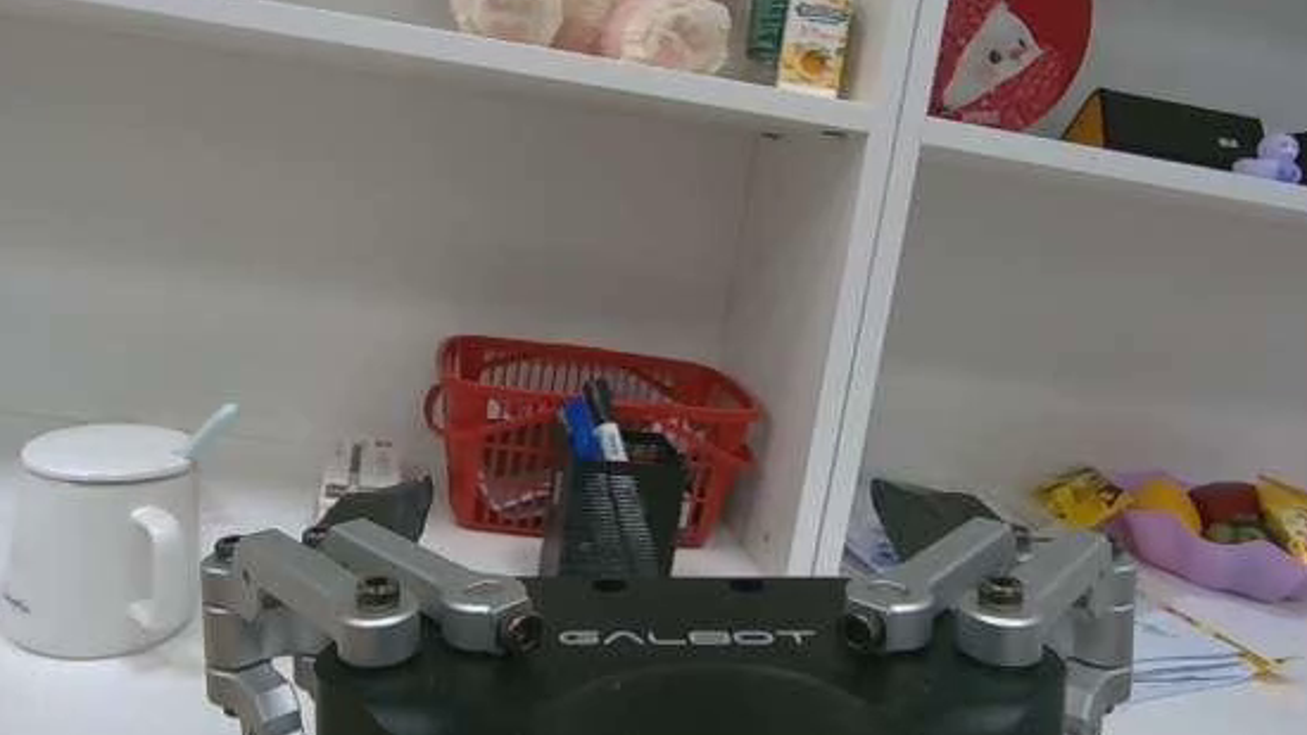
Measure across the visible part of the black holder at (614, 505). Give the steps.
True span ≈ 7.7 cm
Edge pixels: (552, 498), (680, 514)
Span in pixels = √((680 − 552)² + (514 − 498)²) = 129 px
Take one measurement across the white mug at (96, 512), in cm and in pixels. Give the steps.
True span ≈ 11.7 cm
Edge pixels: (96, 426), (96, 655)
Span in pixels = 655 − 426 = 229 px
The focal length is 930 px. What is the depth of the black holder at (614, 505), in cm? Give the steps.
Distance = focal length × true span / span in pixels = 930 × 7.7 / 129 = 55.5 cm
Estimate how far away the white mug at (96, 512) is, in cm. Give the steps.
Distance = focal length × true span / span in pixels = 930 × 11.7 / 229 = 47.5 cm
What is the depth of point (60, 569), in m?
0.45
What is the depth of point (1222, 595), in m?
0.80
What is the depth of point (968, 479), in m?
0.93
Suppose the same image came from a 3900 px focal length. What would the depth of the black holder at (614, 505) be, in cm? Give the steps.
Distance = focal length × true span / span in pixels = 3900 × 7.7 / 129 = 232.8 cm
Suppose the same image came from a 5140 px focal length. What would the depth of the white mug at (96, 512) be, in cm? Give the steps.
Distance = focal length × true span / span in pixels = 5140 × 11.7 / 229 = 262.6 cm
